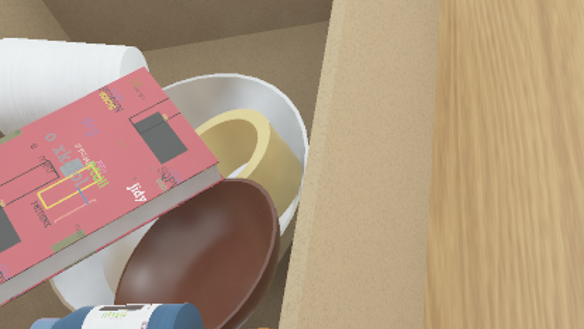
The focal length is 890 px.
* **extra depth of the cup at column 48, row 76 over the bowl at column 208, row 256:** 0.102 m
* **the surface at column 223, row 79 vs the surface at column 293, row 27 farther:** the surface at column 293, row 27
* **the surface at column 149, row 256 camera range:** 0.661 m
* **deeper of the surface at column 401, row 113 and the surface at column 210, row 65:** the surface at column 210, row 65
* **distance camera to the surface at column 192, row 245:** 0.664 m
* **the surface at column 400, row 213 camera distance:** 0.617 m
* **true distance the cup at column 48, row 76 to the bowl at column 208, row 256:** 0.221 m
